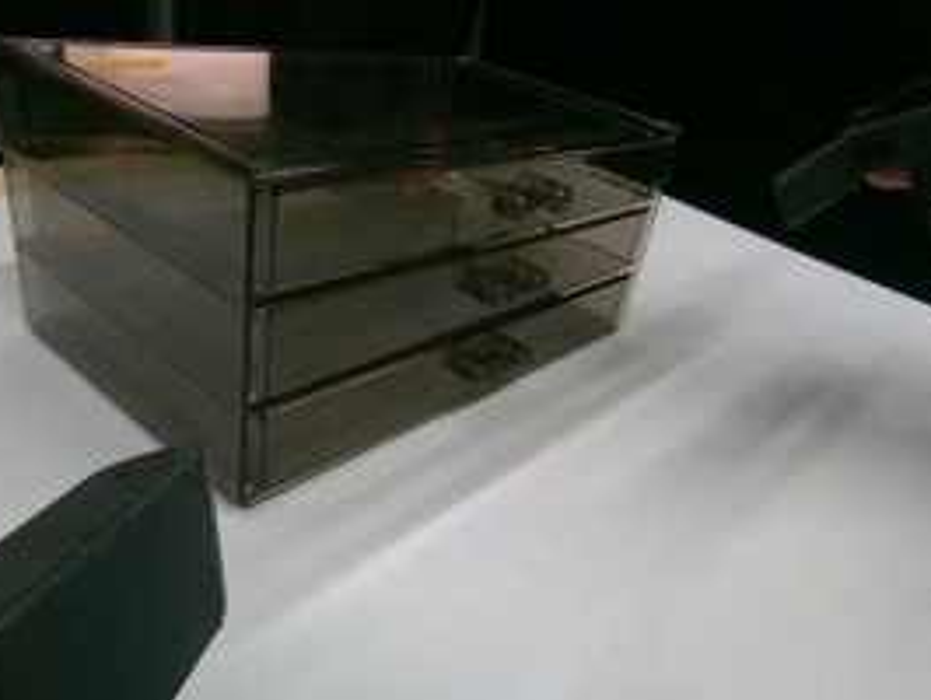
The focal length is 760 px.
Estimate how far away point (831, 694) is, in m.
0.23
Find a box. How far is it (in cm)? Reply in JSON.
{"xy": [341, 264], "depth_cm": 21.9}
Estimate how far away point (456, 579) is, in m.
0.23
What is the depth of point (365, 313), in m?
0.24
